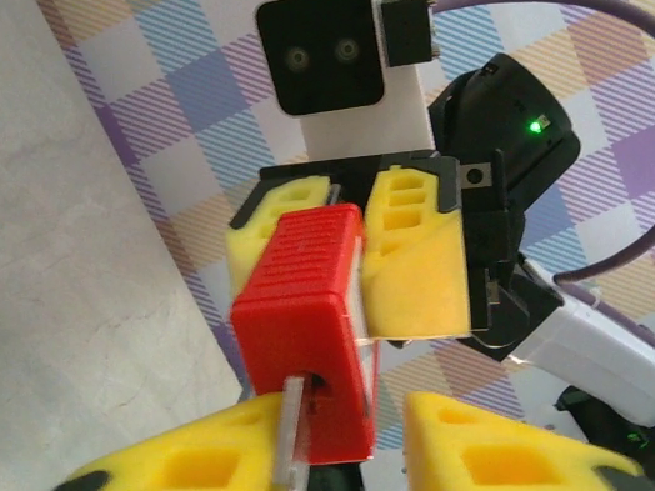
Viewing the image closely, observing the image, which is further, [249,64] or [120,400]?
[249,64]

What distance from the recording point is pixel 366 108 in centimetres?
18.0

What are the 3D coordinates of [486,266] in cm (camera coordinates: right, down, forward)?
(6.0, 0.8, 18.2)

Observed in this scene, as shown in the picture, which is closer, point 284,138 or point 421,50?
point 421,50

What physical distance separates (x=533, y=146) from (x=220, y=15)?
55.6 cm

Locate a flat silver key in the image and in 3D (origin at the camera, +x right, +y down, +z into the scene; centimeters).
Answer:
(291, 432), at (-0.5, 2.8, 7.5)

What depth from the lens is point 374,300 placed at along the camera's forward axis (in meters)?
0.112

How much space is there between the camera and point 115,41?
671 mm

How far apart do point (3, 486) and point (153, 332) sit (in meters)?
0.229

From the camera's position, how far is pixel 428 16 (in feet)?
0.540

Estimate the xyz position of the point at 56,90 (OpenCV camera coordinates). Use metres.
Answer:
(-0.294, -0.169, 0.536)

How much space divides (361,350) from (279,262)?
0.024 m

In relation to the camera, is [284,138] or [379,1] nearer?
[379,1]

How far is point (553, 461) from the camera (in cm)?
6.5

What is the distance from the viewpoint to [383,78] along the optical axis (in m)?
0.170

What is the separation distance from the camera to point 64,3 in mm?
662

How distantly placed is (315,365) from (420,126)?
0.400 feet

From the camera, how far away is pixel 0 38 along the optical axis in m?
0.478

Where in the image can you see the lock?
(308, 317)
